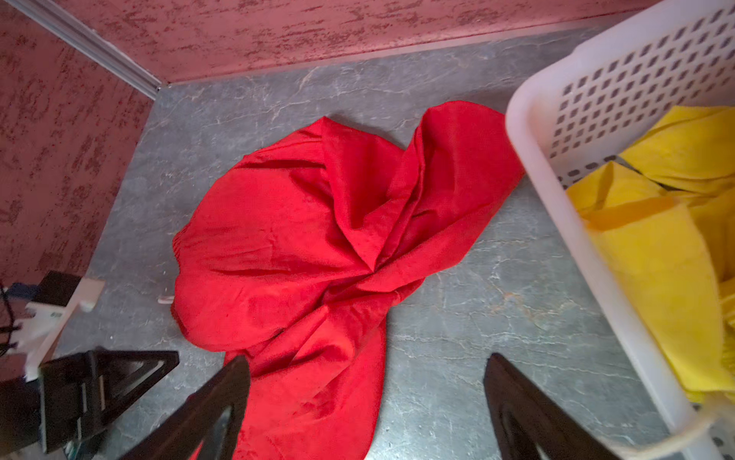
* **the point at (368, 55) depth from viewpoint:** 40.0 cm
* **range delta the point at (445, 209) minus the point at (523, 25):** -5.2 cm
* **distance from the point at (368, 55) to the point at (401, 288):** 33.8 cm
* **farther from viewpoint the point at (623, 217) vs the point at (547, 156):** the point at (547, 156)
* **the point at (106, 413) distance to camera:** 23.4 cm
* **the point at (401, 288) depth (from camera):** 26.0 cm
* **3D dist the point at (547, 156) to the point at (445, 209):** 10.5 cm
